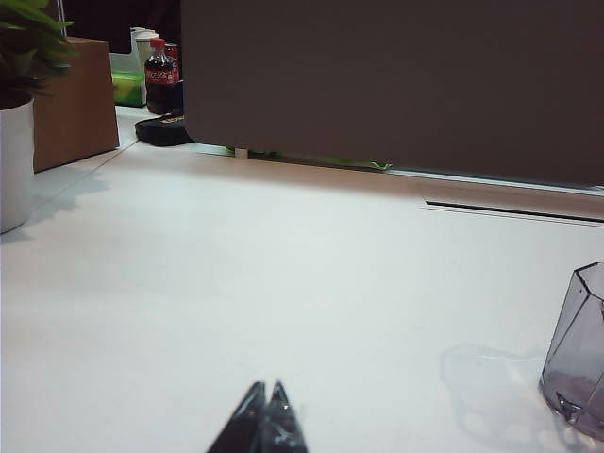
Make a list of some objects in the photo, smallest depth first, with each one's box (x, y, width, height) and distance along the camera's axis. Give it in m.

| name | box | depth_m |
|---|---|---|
| clear glass cup | [540, 263, 64, 178] | 0.304 |
| potted green plant | [0, 0, 75, 232] | 0.463 |
| brown cardboard box | [34, 38, 85, 134] | 0.683 |
| dark gray panel | [183, 0, 421, 184] | 0.726 |
| black pouch | [135, 114, 58, 32] | 0.826 |
| cola bottle | [144, 38, 34, 76] | 0.991 |
| green package | [111, 71, 35, 36] | 1.077 |

